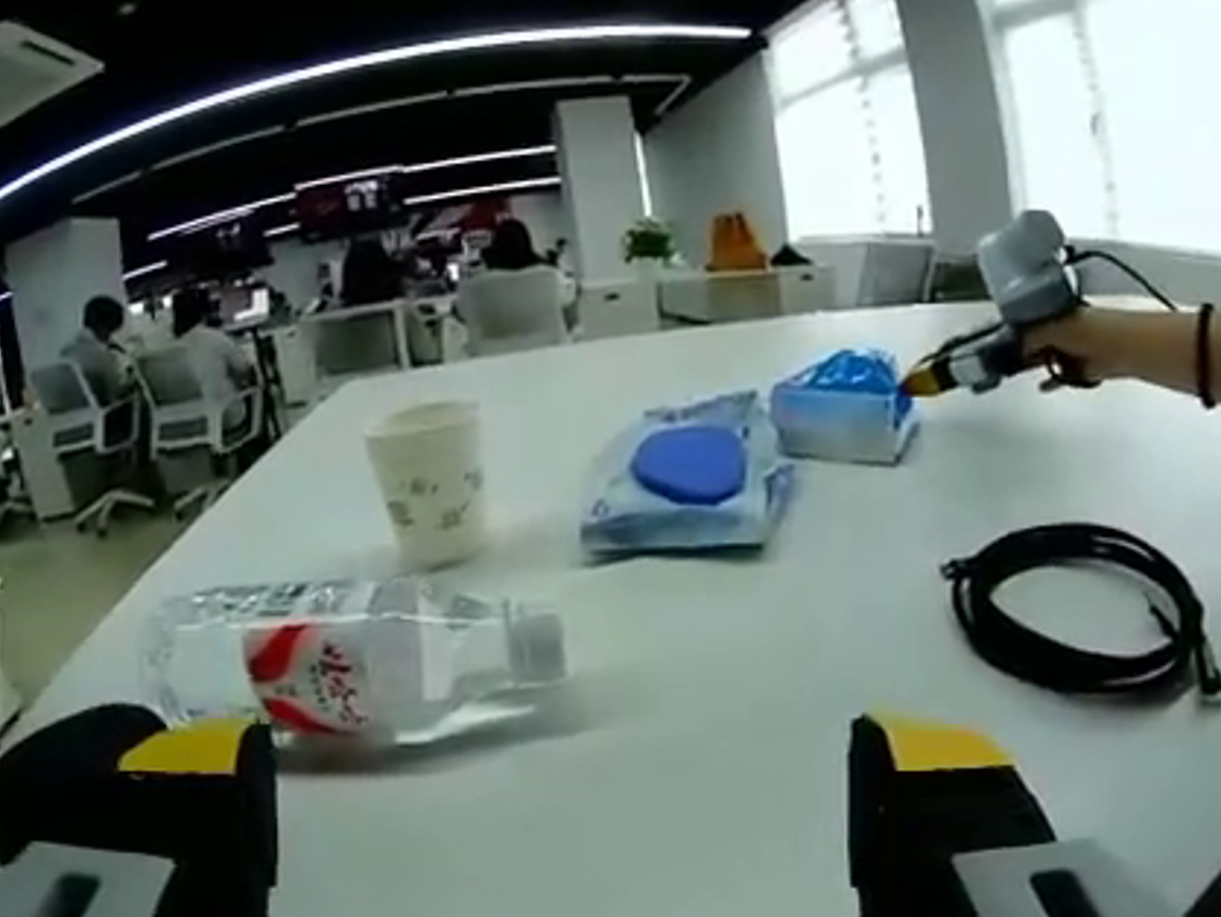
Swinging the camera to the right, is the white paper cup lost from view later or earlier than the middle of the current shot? earlier
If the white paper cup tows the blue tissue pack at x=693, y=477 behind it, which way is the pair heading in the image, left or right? left
